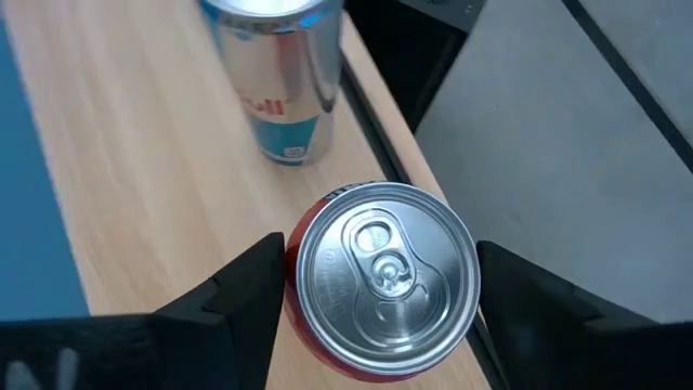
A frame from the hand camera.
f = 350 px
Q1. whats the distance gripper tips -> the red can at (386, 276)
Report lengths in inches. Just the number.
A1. 0.6

